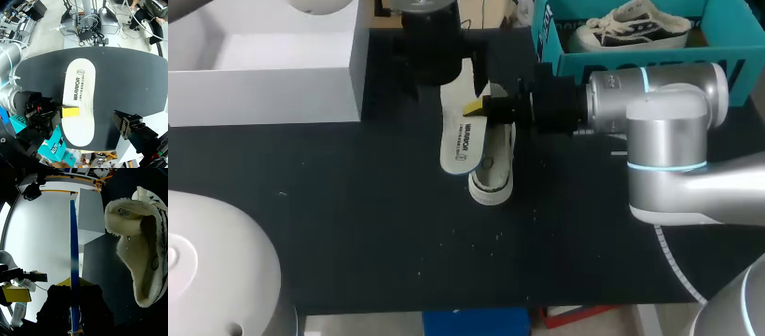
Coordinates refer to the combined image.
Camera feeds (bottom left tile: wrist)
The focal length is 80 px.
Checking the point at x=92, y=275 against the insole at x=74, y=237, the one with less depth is the insole at x=74, y=237.
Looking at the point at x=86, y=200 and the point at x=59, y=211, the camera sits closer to the point at x=86, y=200.
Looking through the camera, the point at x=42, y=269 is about 134 centimetres away.
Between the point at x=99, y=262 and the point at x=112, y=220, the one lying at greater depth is the point at x=99, y=262.
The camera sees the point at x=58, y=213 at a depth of 148 centimetres.
